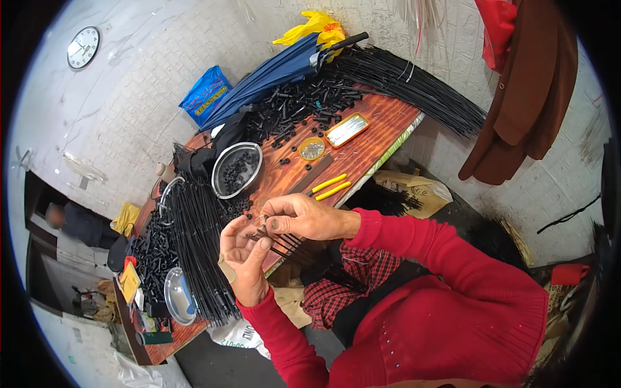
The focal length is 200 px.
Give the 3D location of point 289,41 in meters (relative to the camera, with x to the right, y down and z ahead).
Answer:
(-0.116, -0.685, 0.737)

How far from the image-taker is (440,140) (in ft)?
3.03

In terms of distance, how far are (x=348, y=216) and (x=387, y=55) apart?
2.602 ft

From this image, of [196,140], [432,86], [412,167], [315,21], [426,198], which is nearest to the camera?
[432,86]

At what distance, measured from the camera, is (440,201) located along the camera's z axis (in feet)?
3.72

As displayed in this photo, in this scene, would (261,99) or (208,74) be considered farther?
(208,74)

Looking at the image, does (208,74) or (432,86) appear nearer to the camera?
(432,86)

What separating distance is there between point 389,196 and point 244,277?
3.789 ft

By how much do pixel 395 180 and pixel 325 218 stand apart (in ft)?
3.19

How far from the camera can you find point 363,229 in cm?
28.8

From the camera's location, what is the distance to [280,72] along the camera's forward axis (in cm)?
70.1

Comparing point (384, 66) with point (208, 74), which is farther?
point (208, 74)

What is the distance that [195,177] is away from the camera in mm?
754

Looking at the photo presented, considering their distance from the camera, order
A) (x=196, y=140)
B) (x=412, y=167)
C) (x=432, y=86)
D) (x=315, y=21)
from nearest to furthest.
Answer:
(x=432, y=86) < (x=315, y=21) < (x=196, y=140) < (x=412, y=167)

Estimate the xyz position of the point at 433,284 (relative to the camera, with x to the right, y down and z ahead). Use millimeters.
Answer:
(299, 238, 387)

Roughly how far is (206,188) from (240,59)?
1.80 meters

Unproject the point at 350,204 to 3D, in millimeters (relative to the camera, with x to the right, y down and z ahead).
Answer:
(239, 103, 1301)

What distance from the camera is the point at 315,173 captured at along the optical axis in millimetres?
609

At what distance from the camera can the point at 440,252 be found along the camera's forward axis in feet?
0.90

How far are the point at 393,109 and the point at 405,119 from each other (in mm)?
63

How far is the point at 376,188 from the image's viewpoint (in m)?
1.24

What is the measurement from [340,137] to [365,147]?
9.1cm

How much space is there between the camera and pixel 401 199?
1.25m
